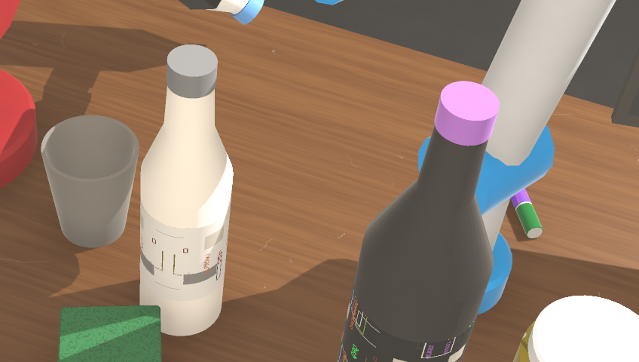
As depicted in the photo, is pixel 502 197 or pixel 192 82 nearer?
pixel 192 82

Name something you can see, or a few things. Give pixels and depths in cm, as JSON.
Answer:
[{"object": "cup", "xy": [91, 157], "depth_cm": 87.0}]

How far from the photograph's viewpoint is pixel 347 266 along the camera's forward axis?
2.897 ft

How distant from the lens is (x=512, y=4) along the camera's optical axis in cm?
232.7

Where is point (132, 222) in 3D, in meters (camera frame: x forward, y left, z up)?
(0.889, 0.147, -0.032)

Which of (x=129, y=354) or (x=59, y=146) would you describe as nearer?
(x=129, y=354)

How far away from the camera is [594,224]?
94.7cm

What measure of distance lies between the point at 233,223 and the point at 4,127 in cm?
19.7

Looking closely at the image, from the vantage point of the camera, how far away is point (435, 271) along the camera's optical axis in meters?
0.617

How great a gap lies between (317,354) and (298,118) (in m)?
0.252

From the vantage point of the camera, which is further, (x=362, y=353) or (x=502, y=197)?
(x=502, y=197)

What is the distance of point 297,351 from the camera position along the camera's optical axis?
0.821 metres

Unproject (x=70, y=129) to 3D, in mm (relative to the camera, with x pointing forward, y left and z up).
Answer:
(846, 185, 38)

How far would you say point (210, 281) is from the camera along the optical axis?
2.584 feet

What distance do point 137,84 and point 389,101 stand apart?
22.5 cm

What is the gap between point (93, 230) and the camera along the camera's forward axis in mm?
848

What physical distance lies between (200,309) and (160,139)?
149 mm

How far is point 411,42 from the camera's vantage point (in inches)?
86.60
